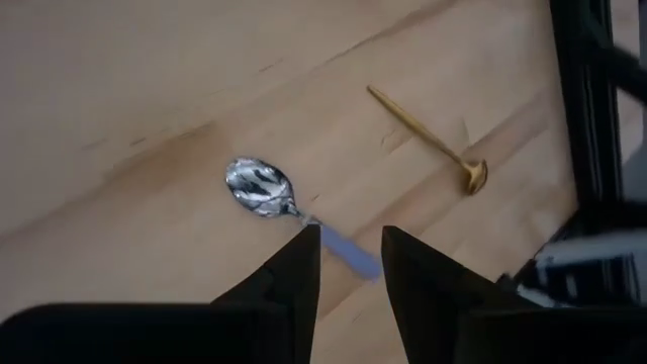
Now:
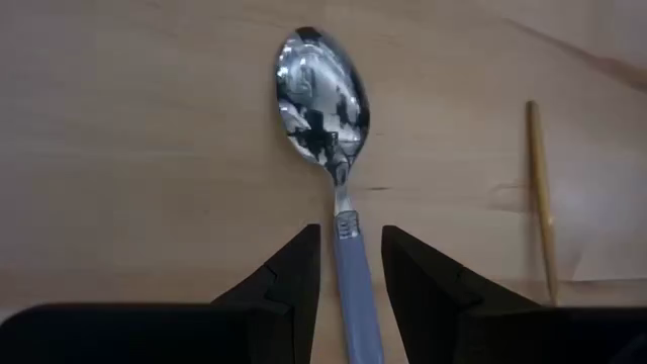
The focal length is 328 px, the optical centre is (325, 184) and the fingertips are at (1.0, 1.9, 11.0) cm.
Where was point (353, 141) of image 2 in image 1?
[284, 188]
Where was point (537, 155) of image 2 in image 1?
[390, 105]
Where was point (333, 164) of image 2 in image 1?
[284, 208]
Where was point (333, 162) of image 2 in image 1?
[283, 207]
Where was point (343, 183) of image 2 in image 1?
[299, 213]
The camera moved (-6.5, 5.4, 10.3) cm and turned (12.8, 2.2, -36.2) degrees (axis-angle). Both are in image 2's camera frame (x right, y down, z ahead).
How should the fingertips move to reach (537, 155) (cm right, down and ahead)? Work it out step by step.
Same point in image 1: (390, 105)
Lens distortion: small
Without the rotation = (390, 105) rotated by (-12.8, -2.2, 36.2) degrees = (388, 224)
Shift in x = 388 - 537 = -149 px
Pixels from centre = 388 - 325 = 63 px
Depth = (focal length · move right - pixels from centre · move ahead) / shift = (328 · (-6.5) - 63 · 10.3) / (-149) = (-2132 - 648.9) / (-149) = -2780.9 / (-149) = 18.7 cm
Right of the camera = (x - centre x) · depth / focal length = (537 - 325) · 18.7 / 328 = 12.1 cm
Down from the camera = (y - centre y) · depth / focal length = (155 - 184) · 18.7 / 328 = -1.7 cm
From the fingertips = (right, down, depth) - fingertips = (12.1, -1.7, 18.7) - (1.0, 1.9, 11.0) = (11.1, -3.6, 7.7) cm
Is that point where the fingertips would close? no
